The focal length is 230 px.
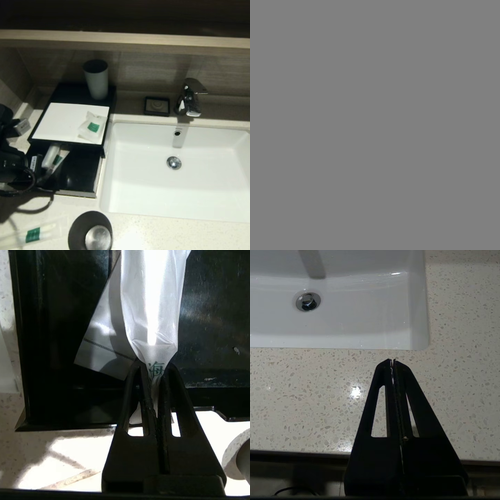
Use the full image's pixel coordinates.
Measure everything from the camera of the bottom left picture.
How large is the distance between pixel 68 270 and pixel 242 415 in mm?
147

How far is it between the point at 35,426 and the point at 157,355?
78mm

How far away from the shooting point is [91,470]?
8.55 inches

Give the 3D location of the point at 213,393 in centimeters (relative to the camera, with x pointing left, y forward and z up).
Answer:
(-7.1, 17.7, -1.5)

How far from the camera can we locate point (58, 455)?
0.668 ft

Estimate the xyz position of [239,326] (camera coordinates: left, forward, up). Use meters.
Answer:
(-0.089, 0.173, 0.038)

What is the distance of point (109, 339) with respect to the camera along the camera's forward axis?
15.6 centimetres

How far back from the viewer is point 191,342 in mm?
173

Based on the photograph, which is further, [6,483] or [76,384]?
[6,483]

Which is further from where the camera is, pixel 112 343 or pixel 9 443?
pixel 9 443

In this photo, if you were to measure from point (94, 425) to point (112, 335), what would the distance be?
62 millimetres

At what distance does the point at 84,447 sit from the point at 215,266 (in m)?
0.181

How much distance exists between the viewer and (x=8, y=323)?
155mm

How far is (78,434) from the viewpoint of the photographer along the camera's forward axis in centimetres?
19.9

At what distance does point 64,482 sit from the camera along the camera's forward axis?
21.7 centimetres

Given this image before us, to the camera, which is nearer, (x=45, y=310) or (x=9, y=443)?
(x=45, y=310)

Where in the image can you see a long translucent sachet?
(151, 312)

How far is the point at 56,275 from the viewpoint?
141mm
